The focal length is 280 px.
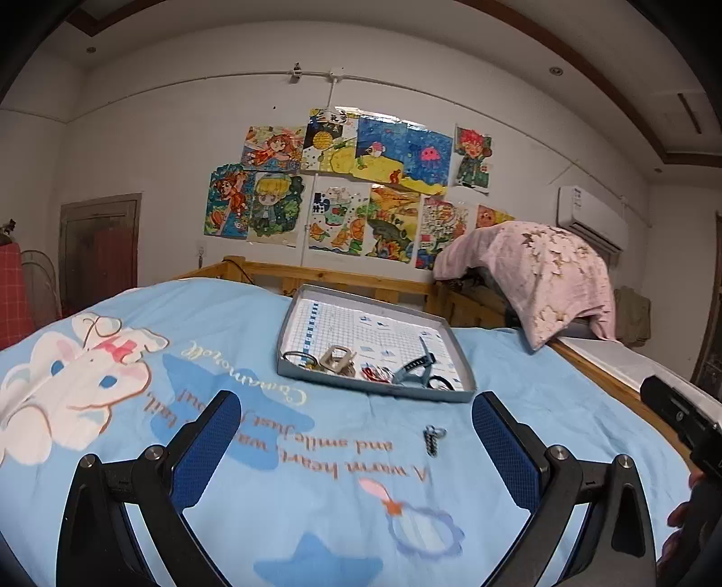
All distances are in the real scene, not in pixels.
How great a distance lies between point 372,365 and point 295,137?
3.994 ft

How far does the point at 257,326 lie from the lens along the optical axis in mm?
473

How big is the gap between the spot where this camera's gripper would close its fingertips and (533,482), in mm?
91

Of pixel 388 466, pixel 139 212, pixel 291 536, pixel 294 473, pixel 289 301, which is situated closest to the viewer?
pixel 291 536

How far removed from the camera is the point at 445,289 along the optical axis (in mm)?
1327

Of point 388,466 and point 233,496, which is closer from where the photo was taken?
point 233,496

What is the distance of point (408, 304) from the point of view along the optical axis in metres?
1.423

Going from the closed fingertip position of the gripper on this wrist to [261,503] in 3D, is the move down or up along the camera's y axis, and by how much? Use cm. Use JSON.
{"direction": "down", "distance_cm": 12.5}

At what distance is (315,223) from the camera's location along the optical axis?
1.292m

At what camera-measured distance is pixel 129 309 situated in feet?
1.270

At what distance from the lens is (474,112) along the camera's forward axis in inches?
45.97

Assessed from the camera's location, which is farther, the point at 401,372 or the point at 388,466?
the point at 401,372

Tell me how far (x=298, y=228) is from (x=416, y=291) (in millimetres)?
665

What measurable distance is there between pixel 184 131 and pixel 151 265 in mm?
783

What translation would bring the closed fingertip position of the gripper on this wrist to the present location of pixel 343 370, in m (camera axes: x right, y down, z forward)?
(-0.021, 0.054, 0.305)

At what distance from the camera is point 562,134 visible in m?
1.214

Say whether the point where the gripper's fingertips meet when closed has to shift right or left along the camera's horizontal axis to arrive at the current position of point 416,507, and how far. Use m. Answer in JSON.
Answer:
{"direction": "right", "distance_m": 0.059}

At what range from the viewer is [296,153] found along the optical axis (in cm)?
117.8

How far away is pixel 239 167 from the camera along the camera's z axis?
45.89 inches

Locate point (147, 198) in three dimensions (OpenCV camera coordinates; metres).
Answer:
(-1.174, -0.652, 1.133)

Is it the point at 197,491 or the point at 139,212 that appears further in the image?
the point at 139,212

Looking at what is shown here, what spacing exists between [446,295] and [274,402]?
3.785ft

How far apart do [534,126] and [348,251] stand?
150.0cm

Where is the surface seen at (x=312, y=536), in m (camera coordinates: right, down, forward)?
(-0.036, 0.178, 0.169)

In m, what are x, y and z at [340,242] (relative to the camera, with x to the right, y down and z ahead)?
(-0.077, -0.353, 1.331)

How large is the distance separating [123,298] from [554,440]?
78.8 centimetres

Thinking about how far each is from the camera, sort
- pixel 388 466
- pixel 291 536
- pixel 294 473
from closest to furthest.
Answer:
pixel 291 536, pixel 294 473, pixel 388 466
